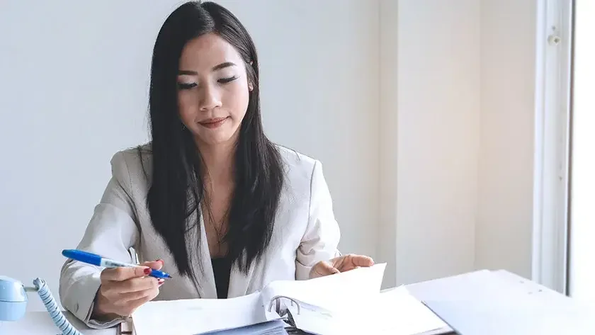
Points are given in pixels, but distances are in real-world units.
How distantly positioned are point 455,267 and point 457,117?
0.58 meters

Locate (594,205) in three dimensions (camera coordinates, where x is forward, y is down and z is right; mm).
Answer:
(1759, 115, 909)

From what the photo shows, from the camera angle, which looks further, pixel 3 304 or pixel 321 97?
pixel 321 97

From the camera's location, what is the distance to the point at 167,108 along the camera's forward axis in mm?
1174

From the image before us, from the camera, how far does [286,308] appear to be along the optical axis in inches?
36.2

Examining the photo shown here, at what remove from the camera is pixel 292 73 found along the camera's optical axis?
217cm

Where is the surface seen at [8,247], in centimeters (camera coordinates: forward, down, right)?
(199, 28, -100)

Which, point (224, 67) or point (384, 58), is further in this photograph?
point (384, 58)

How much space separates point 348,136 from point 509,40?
0.68 meters

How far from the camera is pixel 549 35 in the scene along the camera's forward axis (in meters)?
1.81

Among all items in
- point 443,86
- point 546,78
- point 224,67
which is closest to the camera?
point 224,67

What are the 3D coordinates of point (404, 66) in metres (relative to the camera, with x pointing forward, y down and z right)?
(2.10, -0.37, 0.39)

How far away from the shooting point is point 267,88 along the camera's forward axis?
2.15 meters

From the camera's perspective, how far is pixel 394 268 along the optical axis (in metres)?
2.20

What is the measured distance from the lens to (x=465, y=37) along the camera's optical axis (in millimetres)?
2135

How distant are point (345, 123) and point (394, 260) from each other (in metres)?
0.56

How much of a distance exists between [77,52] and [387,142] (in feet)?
3.83

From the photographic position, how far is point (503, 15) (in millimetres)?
1990

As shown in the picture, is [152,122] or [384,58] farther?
[384,58]

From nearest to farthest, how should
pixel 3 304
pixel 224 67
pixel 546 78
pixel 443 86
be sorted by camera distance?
pixel 3 304
pixel 224 67
pixel 546 78
pixel 443 86

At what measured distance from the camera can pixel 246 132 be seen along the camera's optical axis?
1.25 meters

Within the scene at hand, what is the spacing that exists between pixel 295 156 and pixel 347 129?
0.95 metres

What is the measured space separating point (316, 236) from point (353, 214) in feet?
3.48
